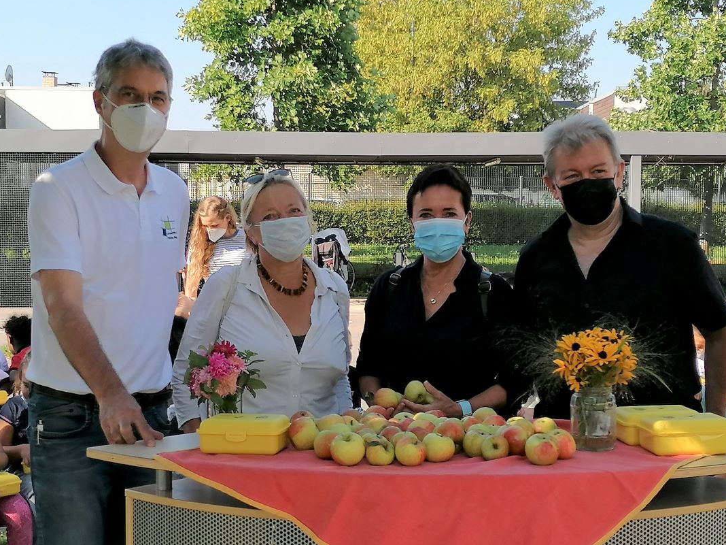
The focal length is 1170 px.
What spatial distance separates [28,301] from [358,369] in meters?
17.2

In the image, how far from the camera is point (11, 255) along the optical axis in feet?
64.9

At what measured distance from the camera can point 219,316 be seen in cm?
405

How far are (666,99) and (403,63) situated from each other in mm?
7932

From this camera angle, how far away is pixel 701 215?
22757mm

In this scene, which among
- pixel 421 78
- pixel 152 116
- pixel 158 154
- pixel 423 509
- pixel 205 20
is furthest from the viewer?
pixel 421 78

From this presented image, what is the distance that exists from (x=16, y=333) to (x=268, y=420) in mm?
4014

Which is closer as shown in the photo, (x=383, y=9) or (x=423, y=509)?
(x=423, y=509)

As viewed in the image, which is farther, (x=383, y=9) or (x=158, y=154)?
(x=383, y=9)

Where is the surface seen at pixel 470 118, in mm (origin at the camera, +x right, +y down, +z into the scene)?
(3251, -4620, 35551)

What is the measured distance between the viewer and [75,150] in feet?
65.1

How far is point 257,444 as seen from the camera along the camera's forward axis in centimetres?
322

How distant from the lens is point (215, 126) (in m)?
28.5

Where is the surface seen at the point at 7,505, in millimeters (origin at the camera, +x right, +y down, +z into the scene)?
(-1828, 1201, 6017)

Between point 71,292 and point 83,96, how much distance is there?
63443mm

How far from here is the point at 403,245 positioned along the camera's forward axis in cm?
1827

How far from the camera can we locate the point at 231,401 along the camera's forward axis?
3547 millimetres

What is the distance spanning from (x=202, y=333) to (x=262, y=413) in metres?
0.46

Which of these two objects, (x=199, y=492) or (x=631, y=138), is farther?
(x=631, y=138)

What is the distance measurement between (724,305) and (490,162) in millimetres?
16974

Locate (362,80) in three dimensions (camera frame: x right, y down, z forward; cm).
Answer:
(-1, -462, 2855)

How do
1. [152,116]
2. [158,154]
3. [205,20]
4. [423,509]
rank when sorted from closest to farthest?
1. [423,509]
2. [152,116]
3. [158,154]
4. [205,20]

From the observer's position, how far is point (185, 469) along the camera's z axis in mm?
3034
